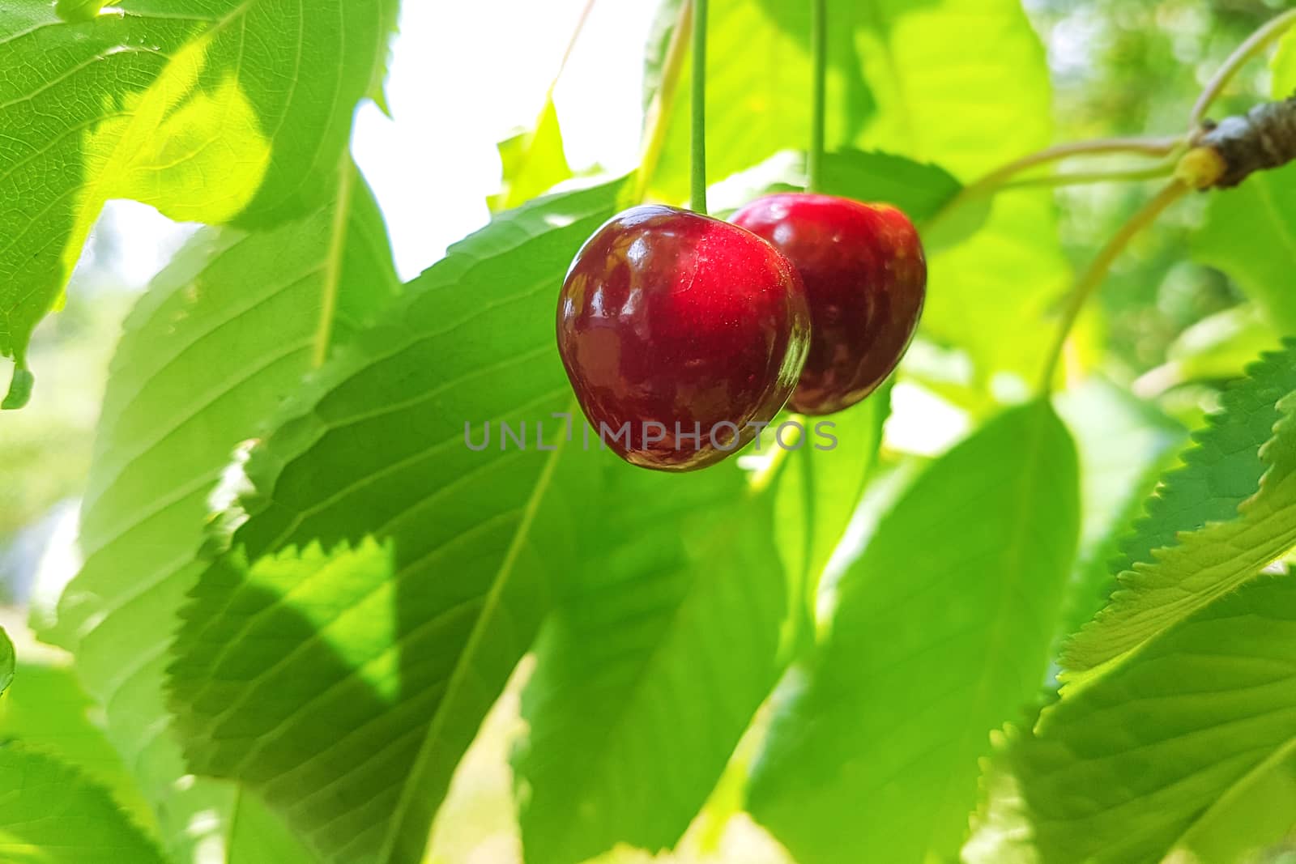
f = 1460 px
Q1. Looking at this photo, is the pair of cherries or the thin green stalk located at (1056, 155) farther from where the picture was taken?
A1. the thin green stalk

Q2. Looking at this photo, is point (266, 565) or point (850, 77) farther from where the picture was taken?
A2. point (850, 77)

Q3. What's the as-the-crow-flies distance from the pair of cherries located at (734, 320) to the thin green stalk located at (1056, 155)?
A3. 77 mm

